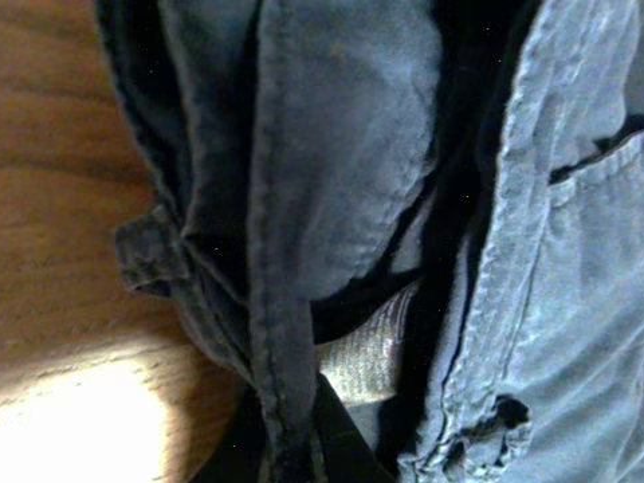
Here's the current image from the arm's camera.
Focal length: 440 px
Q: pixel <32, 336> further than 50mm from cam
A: Yes.
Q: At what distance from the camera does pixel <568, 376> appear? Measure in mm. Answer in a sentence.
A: The distance between the lens and pixel <568, 376> is 225mm.
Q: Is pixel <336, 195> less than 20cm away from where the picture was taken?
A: Yes.
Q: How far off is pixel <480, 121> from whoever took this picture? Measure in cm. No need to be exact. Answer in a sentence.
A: The z-distance from the camera to pixel <480, 121> is 15cm.
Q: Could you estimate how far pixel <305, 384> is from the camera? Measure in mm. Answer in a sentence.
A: The distance between the lens and pixel <305, 384> is 89mm.
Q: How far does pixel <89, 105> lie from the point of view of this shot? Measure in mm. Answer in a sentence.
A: The depth of pixel <89, 105> is 88mm.
